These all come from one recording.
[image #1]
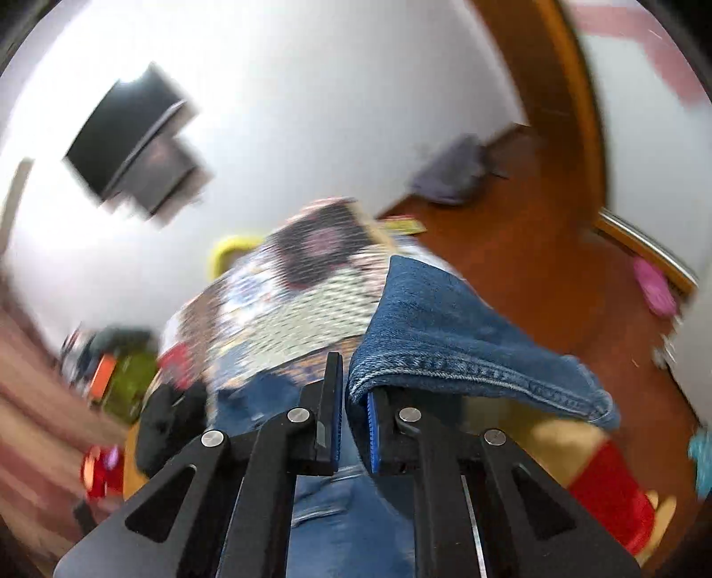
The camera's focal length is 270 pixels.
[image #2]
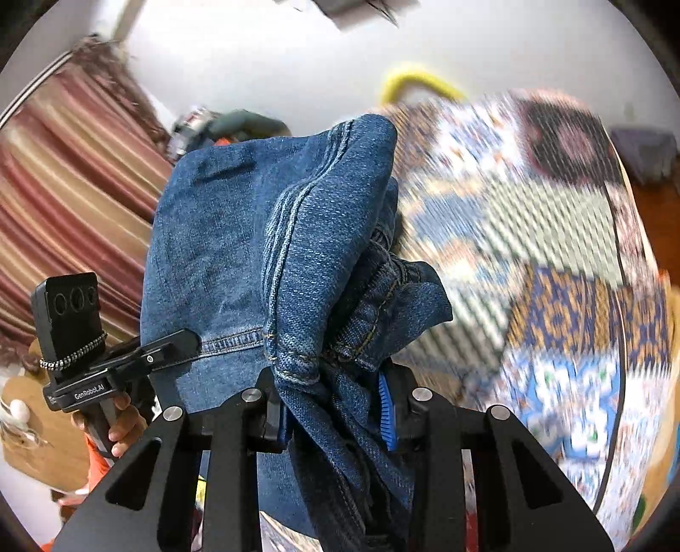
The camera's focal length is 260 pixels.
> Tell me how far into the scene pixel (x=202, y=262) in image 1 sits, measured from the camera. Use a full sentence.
Measured from the camera, pixel (x=202, y=262) in image 1 is 1455 mm away.
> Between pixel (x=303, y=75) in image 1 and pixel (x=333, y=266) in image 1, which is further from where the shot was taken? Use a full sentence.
Of pixel (x=333, y=266) in image 1 and pixel (x=303, y=75) in image 1, the one with the larger depth is pixel (x=303, y=75) in image 1.
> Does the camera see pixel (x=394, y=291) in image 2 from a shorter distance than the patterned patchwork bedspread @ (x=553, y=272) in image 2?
yep
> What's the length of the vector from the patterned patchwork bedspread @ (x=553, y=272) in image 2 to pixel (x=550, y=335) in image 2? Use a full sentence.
The straight-line distance between the patterned patchwork bedspread @ (x=553, y=272) in image 2 and pixel (x=550, y=335) in image 2 is 86 mm.
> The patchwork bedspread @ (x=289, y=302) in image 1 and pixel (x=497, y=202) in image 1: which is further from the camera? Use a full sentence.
Seen from the camera, of the patchwork bedspread @ (x=289, y=302) in image 1 and pixel (x=497, y=202) in image 1 the further one is pixel (x=497, y=202) in image 1.
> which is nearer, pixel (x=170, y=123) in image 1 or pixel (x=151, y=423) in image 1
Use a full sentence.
Pixel (x=170, y=123) in image 1 and pixel (x=151, y=423) in image 1 differ in depth, and the closer of them is pixel (x=151, y=423) in image 1.
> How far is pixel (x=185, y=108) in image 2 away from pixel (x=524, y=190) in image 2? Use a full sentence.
The straight-line distance between pixel (x=185, y=108) in image 2 and pixel (x=524, y=190) in image 2 is 2180 mm.
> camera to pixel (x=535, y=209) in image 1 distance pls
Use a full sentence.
From where the picture was taken, pixel (x=535, y=209) in image 1 is about 1022 mm away.
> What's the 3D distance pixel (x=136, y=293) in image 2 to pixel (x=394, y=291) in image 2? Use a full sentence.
Measured point to point, pixel (x=136, y=293) in image 2 and pixel (x=394, y=291) in image 2 are 1839 mm apart.
